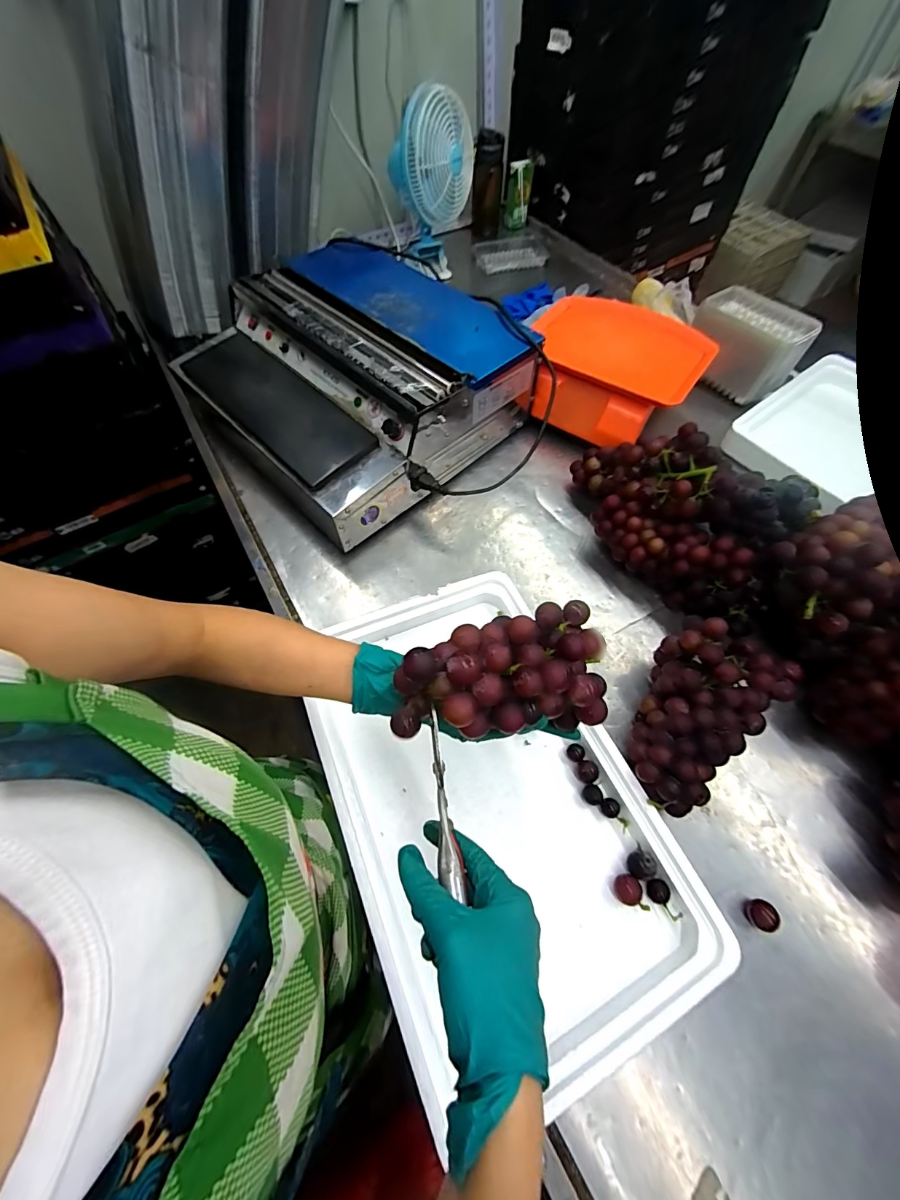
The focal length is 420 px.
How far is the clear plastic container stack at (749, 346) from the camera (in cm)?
83.4
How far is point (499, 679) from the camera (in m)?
0.297
